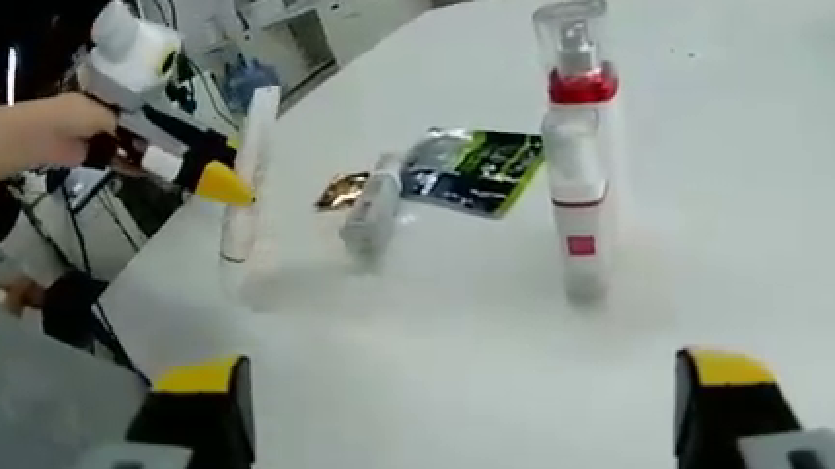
1. What would you say the width of the smaller white bottle near x=575, y=154 is, in cm? Return JSON.
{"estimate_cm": 2.7}
